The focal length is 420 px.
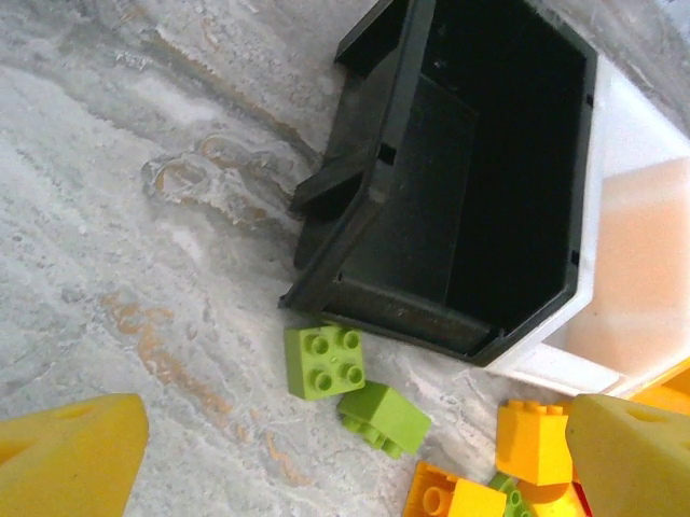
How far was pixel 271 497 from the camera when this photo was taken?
19.2 cm

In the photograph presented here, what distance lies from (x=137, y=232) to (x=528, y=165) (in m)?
0.196

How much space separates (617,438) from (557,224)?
0.473 feet

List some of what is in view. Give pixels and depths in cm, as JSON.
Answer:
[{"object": "black container", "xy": [377, 182], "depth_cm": 14.2}, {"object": "white container", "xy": [636, 247], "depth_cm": 28.5}]

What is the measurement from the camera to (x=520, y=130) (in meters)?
0.242

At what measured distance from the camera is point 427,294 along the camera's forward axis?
24.7cm

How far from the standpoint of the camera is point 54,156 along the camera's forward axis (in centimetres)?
16.4

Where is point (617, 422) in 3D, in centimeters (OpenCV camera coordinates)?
(4.9, 3.0, 7.6)

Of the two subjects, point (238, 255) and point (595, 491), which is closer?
point (595, 491)

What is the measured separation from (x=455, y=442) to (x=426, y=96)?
0.699 ft

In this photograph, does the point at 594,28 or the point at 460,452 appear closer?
the point at 460,452

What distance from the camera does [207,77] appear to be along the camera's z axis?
0.199 m

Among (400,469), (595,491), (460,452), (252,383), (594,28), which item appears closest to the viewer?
(595,491)

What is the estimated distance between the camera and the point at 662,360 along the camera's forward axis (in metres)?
0.247

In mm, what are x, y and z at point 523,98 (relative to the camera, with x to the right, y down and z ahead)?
(103, -96, 251)

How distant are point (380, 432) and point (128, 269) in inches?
5.10

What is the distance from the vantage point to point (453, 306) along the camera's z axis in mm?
247

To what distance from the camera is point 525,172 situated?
0.743 ft
